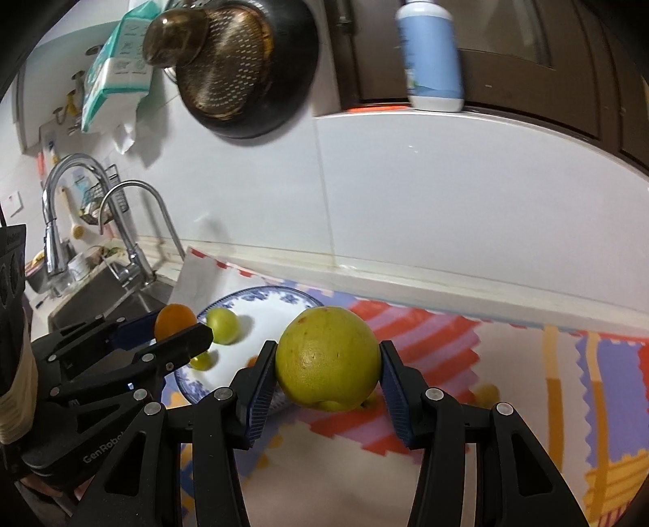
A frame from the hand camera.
[INFO] camera depth of the surface at (506, 288): 25.8 cm
[INFO] real distance the big yellow-green fruit at (329, 359) to the colourful mat at (527, 385): 26.9 cm
[INFO] distance between the surface at (371, 247) and the surface at (211, 79): 30.2 cm
[INFO] the colourful mat at (527, 385) camera distance: 19.9 cm
[INFO] larger camera distance the surface at (407, 153) or the surface at (426, 231): the surface at (426, 231)
[INFO] the surface at (371, 247) camera depth: 31.9 cm
[INFO] estimated depth of the big yellow-green fruit at (329, 359): 9.5 cm
[INFO] estimated depth of the surface at (308, 367): 9.5 cm
